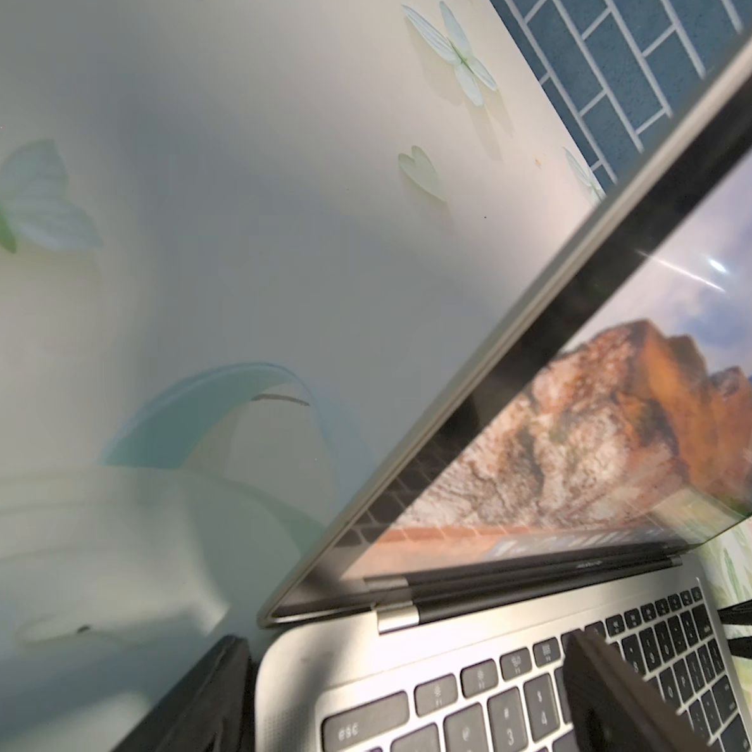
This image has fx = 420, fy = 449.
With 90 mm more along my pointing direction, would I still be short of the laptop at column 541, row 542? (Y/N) N
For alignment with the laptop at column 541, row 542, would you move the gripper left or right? right
